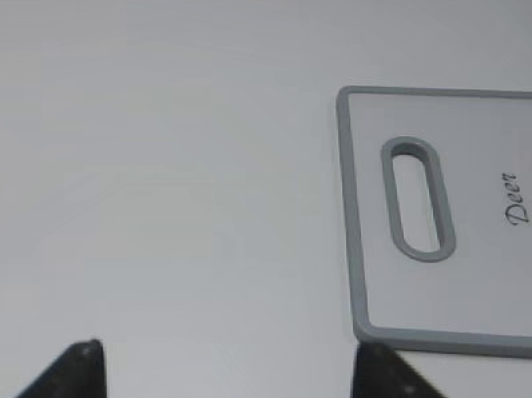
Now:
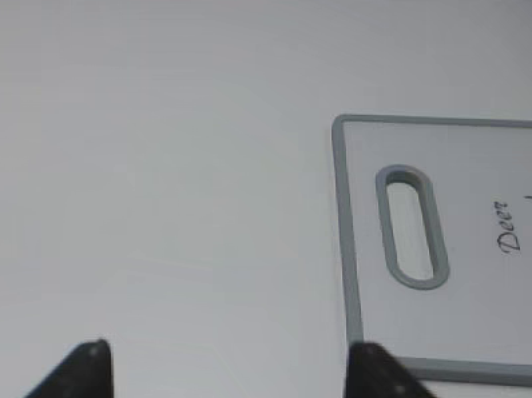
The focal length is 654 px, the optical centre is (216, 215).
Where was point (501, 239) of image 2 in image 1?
[509, 211]
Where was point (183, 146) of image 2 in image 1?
[185, 118]
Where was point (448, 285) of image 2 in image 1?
[454, 257]
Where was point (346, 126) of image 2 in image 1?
[352, 97]
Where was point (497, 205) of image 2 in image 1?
[506, 176]
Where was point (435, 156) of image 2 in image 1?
[441, 128]
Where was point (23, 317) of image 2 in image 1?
[22, 290]
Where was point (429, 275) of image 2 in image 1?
[436, 248]
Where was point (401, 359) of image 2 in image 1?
[407, 332]
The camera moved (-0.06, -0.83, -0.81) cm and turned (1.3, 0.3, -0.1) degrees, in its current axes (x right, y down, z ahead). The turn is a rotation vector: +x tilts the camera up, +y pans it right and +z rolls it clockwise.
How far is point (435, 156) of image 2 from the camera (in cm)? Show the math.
Same point in image 1: (441, 128)
Lens distortion: small
Without the rotation = (441, 128) rotated by (-1.3, -0.3, 0.1) degrees = (437, 144)
Parallax in y = 144 - 156 = -12 px
Pixels from centre = 144 - 215 = -71 px
Depth = (focal length × move down - pixels from centre × move ahead) / parallax = (654 × (-0.83) - (-71) × (-0.81)) / (-12) = (-542.82 - 57.51) / (-12) = -600.33 / (-12) = 50.0 cm
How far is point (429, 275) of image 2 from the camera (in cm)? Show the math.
Same point in image 1: (436, 248)
Lens distortion: small
Without the rotation = (436, 248) rotated by (-1.3, -0.3, 0.1) degrees = (432, 263)
Parallax in y = 263 - 275 = -12 px
Pixels from centre = 263 - 215 = 48 px
Depth = (focal length × move down - pixels from centre × move ahead) / parallax = (654 × (-0.83) - 48 × (-0.81)) / (-12) = (-542.82 - (-38.88)) / (-12) = -503.94 / (-12) = 42.0 cm
